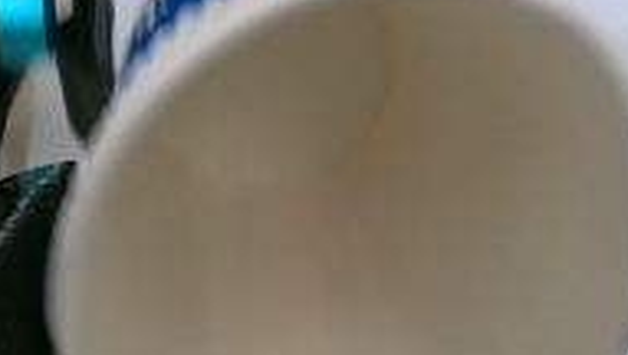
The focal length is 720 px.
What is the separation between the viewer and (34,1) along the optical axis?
12.5 cm

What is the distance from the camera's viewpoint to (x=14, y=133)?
375 mm

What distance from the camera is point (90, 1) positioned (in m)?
0.128

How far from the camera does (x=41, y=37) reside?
0.409 feet

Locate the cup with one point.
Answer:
(353, 244)
